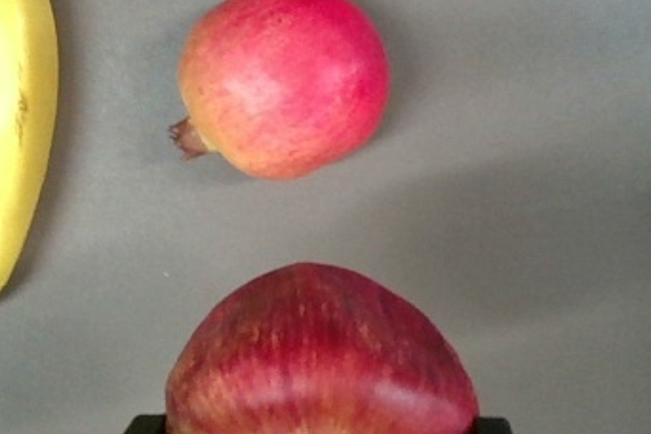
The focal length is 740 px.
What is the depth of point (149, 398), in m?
0.340
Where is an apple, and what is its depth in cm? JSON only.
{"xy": [324, 406], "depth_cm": 13.7}
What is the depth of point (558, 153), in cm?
33.2
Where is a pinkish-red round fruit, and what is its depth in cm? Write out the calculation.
Position in the image: (286, 63)
Edge pixels: (181, 62), (386, 96)
Size in the image = sqrt((386 - 181)^2 + (96 - 62)^2) = 208 px
Physical size ≈ 7.5 cm
Depth = focal length * physical size / size in the image = 740 * 7.5 / 208 = 26.7 cm
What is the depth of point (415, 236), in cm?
33.4
